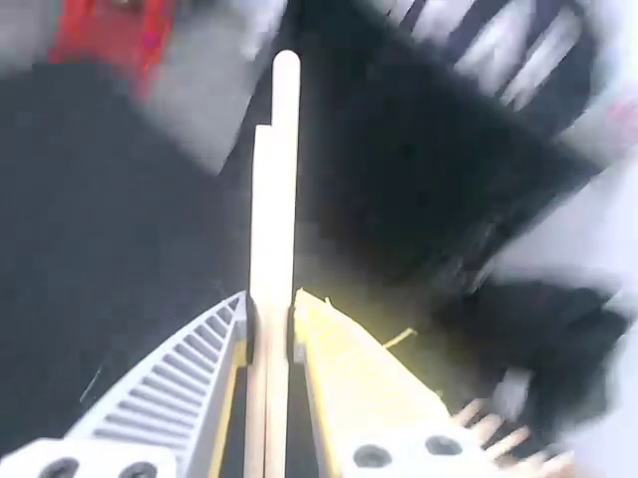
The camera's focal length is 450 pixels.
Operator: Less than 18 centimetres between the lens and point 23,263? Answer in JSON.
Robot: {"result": false}
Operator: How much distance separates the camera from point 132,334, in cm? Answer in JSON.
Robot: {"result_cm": 40.2}
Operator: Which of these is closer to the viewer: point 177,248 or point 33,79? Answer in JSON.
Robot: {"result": "point 177,248"}
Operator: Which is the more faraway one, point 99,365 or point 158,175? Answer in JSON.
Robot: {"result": "point 158,175"}
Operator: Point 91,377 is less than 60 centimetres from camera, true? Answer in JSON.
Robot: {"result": true}
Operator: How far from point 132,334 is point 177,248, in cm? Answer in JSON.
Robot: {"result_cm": 11.3}
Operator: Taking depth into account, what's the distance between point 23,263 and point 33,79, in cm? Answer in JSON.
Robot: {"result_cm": 29.0}
